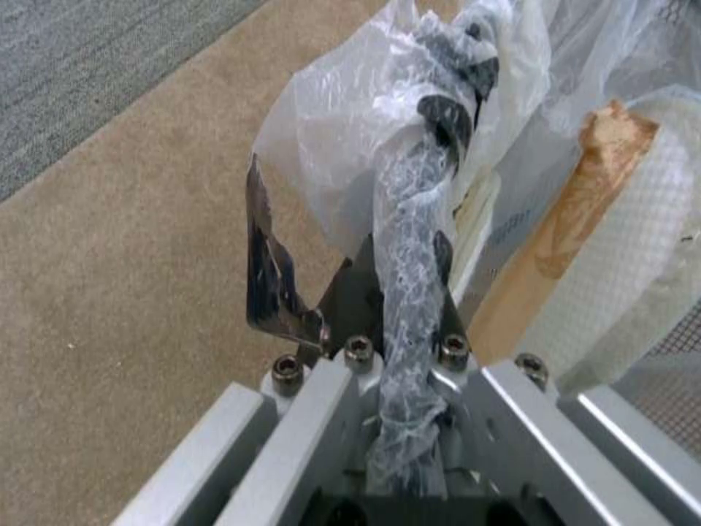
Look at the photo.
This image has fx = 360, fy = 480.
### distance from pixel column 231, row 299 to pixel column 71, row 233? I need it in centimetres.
Roughly 17.5 centimetres.

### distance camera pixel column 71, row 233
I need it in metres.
Roughly 0.372 metres.

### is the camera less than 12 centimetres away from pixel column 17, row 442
No.

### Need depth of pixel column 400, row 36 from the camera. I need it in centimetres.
Roughly 12.8 centimetres.

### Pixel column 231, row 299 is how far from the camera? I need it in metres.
Roughly 0.382 metres.

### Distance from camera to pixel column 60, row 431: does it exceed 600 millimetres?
No.

